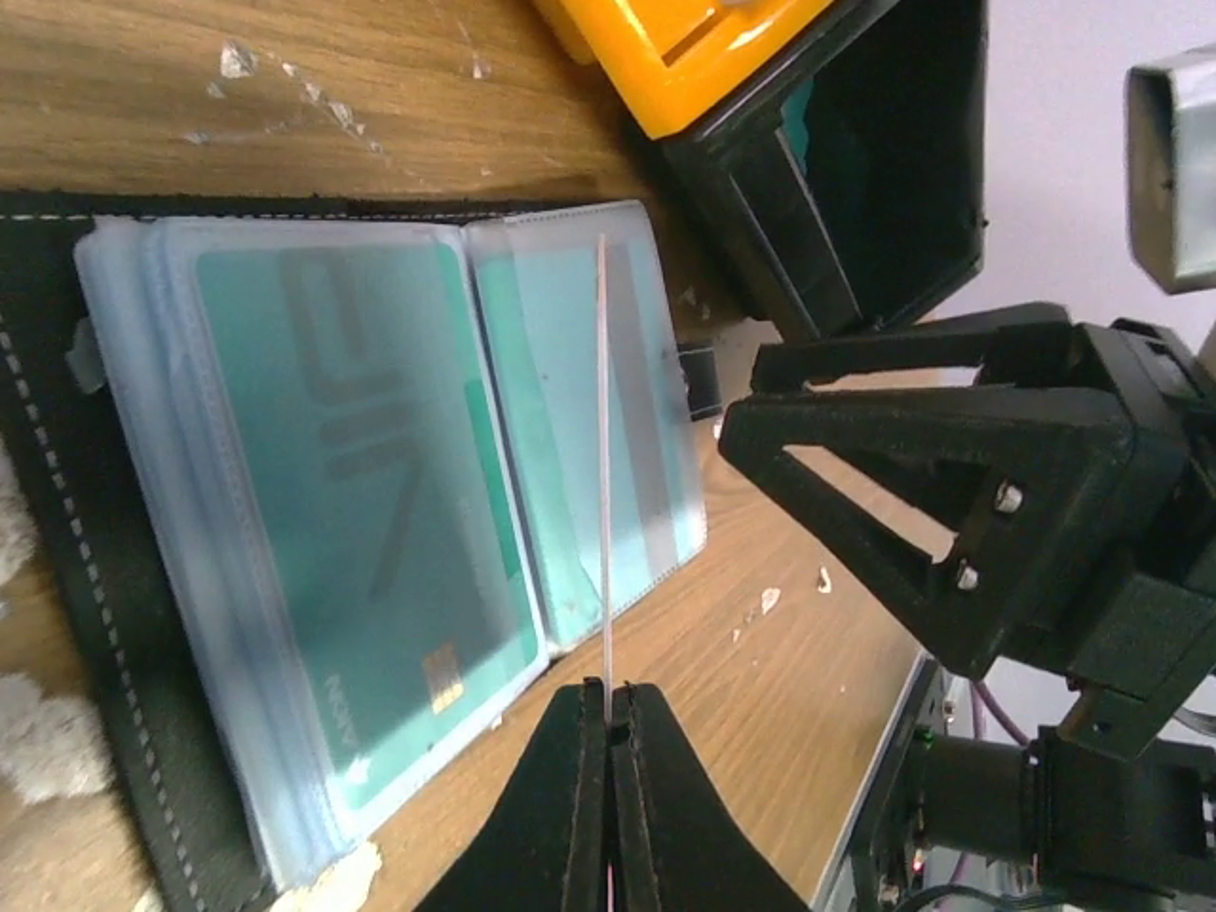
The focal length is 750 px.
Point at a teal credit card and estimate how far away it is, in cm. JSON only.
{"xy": [348, 356], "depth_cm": 11.8}
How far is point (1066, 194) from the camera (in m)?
0.561
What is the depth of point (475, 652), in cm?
13.9
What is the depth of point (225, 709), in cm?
10.1
